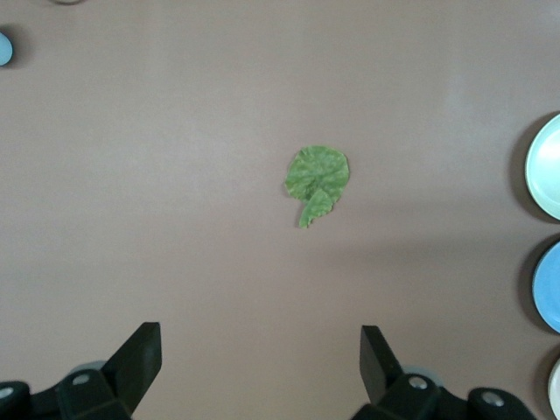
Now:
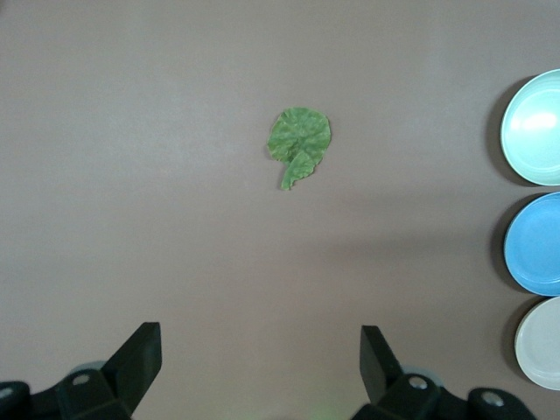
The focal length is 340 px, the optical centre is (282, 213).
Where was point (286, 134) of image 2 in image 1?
[304, 172]
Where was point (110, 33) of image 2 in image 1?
[132, 76]
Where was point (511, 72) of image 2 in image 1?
[534, 107]
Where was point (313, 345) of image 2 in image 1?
[332, 386]
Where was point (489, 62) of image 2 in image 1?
[511, 98]
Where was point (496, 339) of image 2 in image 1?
[527, 384]
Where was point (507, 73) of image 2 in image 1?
[531, 108]
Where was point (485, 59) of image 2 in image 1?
[506, 94]
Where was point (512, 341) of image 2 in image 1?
[545, 387]
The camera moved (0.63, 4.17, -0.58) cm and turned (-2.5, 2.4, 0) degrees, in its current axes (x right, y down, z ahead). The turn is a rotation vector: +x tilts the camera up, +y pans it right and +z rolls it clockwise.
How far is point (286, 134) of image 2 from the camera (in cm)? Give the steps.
Same point in image 1: (304, 172)
Lens distortion: small
Without the rotation = (304, 172) rotated by (2.5, -2.4, 0) degrees = (290, 157)
Shift in y = 157 - 134 = 23 px
Pixels from centre = 157 - 213 = -56 px
Depth = (focal length × move down - pixels from centre × move ahead) / shift = (340 × 4.17 - (-56) × (-0.58)) / 23 = (1417.8 - 32.48) / 23 = 1385.32 / 23 = 60.2 cm
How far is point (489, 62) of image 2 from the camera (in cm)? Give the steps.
Same point in image 1: (511, 98)
Lens distortion: small
Without the rotation = (511, 98) rotated by (2.5, -2.4, 0) degrees = (494, 85)
Shift in y = 85 - 62 = 23 px
Pixels from centre = 85 - 213 = -128 px
Depth = (focal length × move down - pixels from centre × move ahead) / shift = (340 × 4.17 - (-128) × (-0.58)) / 23 = (1417.8 - 74.24) / 23 = 1343.56 / 23 = 58.4 cm
